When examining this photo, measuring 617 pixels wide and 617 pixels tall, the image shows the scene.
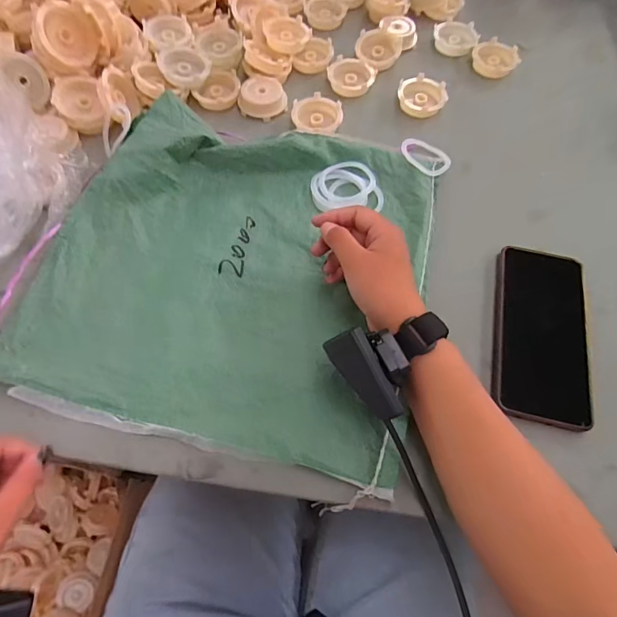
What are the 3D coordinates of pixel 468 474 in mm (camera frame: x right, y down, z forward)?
(109, 114, 279)

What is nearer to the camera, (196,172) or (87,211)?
(87,211)

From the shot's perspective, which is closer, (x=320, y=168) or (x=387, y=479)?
(x=387, y=479)

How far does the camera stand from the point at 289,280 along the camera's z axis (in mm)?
384

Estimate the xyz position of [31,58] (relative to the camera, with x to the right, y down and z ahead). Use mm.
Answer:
(-300, -270, 442)

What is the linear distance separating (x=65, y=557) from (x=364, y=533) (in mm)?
572

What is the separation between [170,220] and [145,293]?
82 millimetres

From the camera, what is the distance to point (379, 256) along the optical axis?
320 millimetres

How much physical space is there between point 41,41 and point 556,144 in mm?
579

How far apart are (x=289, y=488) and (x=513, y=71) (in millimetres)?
566

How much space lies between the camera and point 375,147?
0.442 m

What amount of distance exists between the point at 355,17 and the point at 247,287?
45.0 centimetres

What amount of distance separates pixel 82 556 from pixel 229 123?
2.394 ft

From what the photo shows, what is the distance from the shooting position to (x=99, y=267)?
38.2 centimetres

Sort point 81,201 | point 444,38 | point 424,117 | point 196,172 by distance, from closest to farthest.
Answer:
point 81,201 → point 196,172 → point 424,117 → point 444,38

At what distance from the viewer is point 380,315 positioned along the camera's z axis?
0.310m

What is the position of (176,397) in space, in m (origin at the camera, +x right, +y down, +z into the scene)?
(-0.109, 0.073, 0.335)

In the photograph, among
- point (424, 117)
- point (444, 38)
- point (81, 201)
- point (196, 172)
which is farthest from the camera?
point (444, 38)

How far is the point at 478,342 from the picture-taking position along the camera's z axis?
36.5 centimetres

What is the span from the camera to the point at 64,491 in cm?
71.3

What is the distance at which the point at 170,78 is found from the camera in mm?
463

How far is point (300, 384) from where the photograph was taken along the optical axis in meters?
0.338

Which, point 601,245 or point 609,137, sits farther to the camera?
point 609,137
